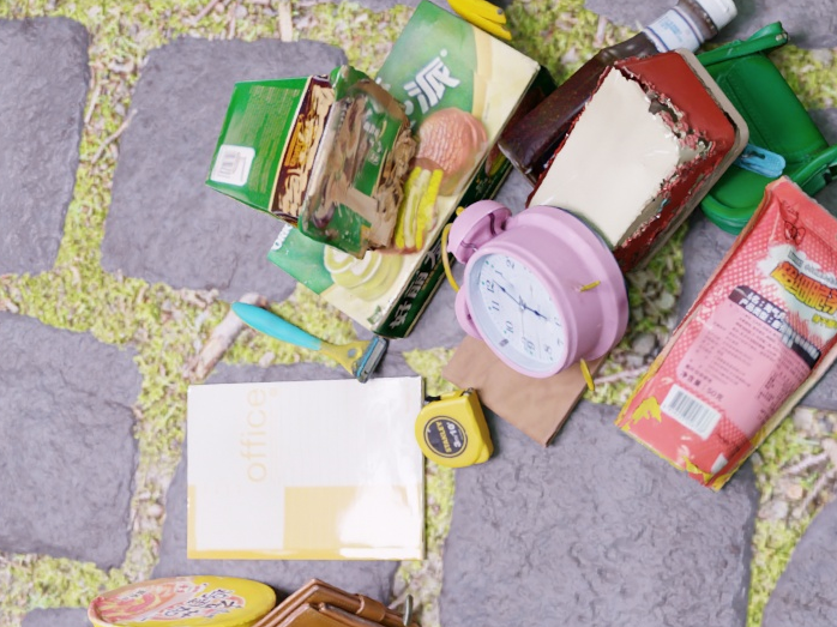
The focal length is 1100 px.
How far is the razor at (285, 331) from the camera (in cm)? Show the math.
Edge pixels: (232, 310), (387, 351)
Physical size across the line of sight ≈ 12.9 cm
Size in the image = sqrt((387 - 232)^2 + (351 - 310)^2) = 160 px
Depth = focal length * physical size / size in the image = 1100 * 12.9 / 160 = 88.7 cm
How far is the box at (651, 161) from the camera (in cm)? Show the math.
Edge pixels: (700, 63), (588, 226)
Physical size across the line of sight ≈ 13.6 cm
Size in the image = sqrt((700 - 588)^2 + (226 - 63)^2) = 198 px
Depth = focal length * physical size / size in the image = 1100 * 13.6 / 198 = 75.6 cm
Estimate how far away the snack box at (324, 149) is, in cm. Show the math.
Edge pixels: (223, 121), (407, 179)
Physical size across the line of sight ≈ 13.7 cm
Size in the image = sqrt((407 - 223)^2 + (179 - 121)^2) = 193 px
Depth = focal length * physical size / size in the image = 1100 * 13.7 / 193 = 78.1 cm
